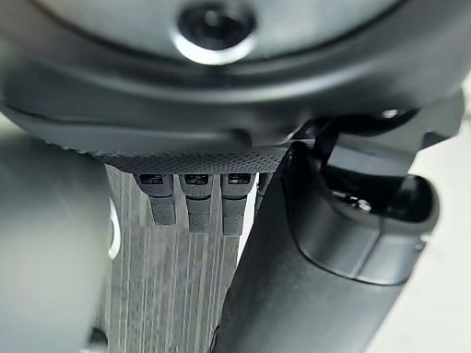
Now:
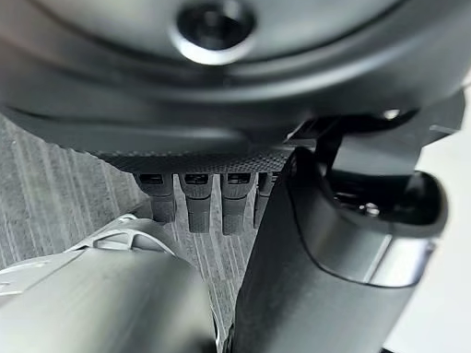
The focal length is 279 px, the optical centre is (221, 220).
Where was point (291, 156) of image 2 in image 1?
on the gripper
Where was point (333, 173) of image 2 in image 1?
on the gripper
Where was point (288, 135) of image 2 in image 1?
on the gripper
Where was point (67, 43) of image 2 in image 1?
on the gripper
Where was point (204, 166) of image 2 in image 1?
on the gripper
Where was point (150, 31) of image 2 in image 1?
on the gripper
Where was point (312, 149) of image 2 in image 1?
on the gripper
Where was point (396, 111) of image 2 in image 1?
on the gripper
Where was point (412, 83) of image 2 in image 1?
on the gripper
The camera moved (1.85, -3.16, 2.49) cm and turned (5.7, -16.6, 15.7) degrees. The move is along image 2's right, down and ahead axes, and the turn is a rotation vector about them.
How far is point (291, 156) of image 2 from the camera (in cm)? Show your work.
In image 1: it moves with the camera, so can't triangulate
Estimated depth ≈ 6.6 cm
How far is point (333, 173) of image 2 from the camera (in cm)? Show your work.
In image 1: it moves with the camera, so can't triangulate
Estimated depth ≈ 5.8 cm
